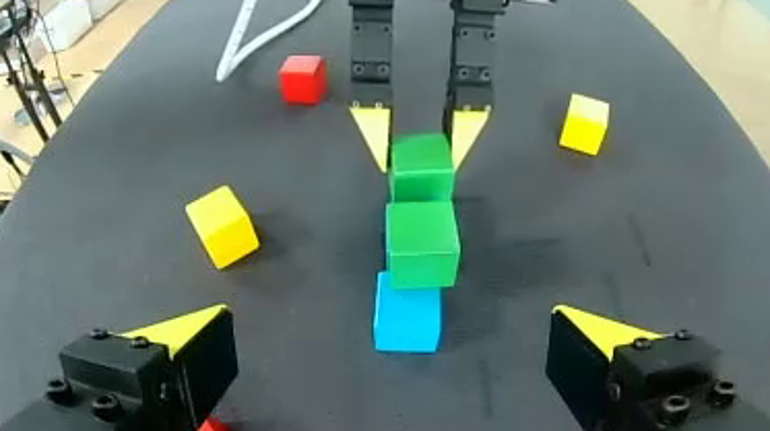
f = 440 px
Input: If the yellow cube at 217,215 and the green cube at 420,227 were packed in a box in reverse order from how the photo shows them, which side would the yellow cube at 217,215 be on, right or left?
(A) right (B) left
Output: A
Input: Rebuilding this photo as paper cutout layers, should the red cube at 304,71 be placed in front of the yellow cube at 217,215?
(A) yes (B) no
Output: B
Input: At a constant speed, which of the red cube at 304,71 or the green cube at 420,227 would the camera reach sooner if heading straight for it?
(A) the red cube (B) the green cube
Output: B
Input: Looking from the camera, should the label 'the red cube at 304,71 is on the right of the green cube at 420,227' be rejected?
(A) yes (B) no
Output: A
